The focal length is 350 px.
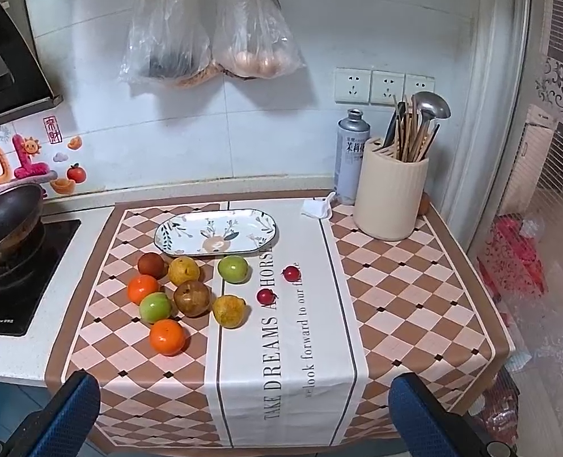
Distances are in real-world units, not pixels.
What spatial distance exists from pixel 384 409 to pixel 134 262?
624 mm

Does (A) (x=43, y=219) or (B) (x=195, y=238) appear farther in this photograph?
(A) (x=43, y=219)

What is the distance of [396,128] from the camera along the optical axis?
0.718 metres

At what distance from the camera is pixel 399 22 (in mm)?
706

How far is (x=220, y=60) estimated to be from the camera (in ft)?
2.289

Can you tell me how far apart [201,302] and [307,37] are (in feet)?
2.055

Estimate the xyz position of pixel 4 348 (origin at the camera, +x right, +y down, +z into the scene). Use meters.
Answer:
(-0.571, 0.234, 0.525)

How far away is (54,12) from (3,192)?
0.515m

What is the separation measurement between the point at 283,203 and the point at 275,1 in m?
0.511

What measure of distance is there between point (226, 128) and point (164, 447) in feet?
2.586

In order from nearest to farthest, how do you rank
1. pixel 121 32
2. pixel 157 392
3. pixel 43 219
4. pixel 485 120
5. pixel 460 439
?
pixel 460 439 < pixel 157 392 < pixel 121 32 < pixel 485 120 < pixel 43 219

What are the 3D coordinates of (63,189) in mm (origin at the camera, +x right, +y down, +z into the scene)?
(-636, -136, 890)

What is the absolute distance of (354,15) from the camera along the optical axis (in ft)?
2.280

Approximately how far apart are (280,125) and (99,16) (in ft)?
1.731

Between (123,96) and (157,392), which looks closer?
(157,392)

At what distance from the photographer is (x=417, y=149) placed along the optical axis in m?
0.696

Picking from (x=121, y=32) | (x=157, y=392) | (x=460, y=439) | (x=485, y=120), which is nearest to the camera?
(x=460, y=439)

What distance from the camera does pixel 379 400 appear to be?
57.7 centimetres

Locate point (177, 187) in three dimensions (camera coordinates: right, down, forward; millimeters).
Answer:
(-284, -116, 933)

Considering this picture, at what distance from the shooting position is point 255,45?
642mm

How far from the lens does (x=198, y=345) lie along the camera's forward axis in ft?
1.876

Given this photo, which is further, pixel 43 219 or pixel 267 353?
pixel 43 219

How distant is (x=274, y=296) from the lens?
65.3 cm
